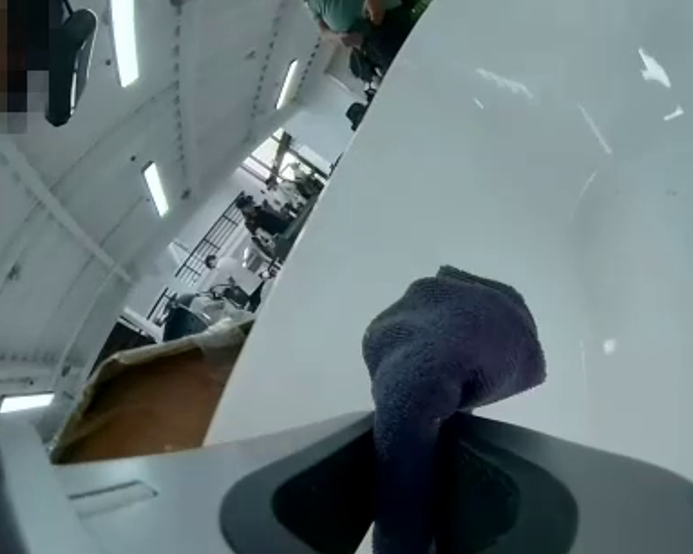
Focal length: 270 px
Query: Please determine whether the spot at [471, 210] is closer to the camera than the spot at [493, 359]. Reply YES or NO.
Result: NO
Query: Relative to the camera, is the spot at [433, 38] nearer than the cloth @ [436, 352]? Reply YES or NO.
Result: NO
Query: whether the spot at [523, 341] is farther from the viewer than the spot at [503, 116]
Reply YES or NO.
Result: NO
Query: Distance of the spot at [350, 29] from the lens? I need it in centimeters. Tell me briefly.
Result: Roughly 108.9 centimeters from the viewpoint.
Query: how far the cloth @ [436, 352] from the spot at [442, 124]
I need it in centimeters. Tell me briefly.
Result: Somewhere around 49.8 centimeters.
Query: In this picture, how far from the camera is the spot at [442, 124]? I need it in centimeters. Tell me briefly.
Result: Roughly 44.7 centimeters.
